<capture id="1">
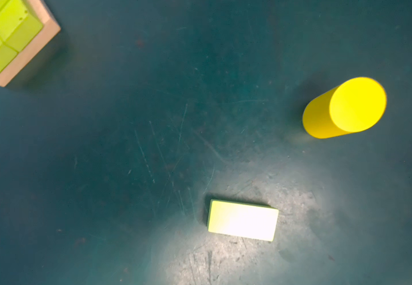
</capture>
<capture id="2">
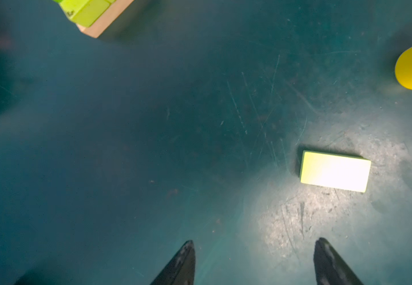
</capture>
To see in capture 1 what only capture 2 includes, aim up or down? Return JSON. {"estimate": "down"}
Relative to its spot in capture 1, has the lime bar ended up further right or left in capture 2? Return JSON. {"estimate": "right"}
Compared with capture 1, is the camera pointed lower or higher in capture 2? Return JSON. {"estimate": "lower"}
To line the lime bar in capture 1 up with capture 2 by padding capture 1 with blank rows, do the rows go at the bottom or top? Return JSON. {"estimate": "bottom"}
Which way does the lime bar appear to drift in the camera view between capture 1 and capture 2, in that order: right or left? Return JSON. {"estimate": "right"}
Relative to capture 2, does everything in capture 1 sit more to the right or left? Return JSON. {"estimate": "left"}
